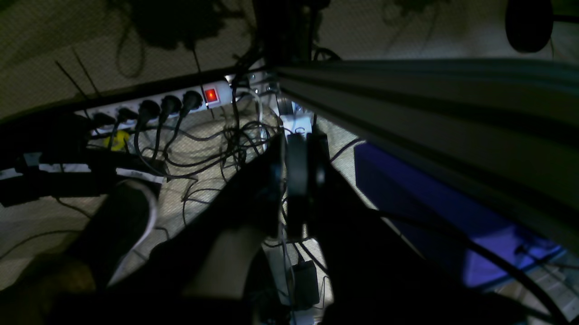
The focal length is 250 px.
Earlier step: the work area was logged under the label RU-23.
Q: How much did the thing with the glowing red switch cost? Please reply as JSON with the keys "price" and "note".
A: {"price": null, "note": "The photo doesn't show what it cost."}
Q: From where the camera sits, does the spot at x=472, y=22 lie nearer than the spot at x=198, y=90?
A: No
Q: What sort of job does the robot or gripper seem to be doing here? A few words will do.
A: Possibly handling or sorting cables
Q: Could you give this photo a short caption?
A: Tangled cables on a dim floor
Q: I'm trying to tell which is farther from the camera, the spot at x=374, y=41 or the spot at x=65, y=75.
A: spot at x=374, y=41
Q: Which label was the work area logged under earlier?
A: The work area was logged under the label RU-23.
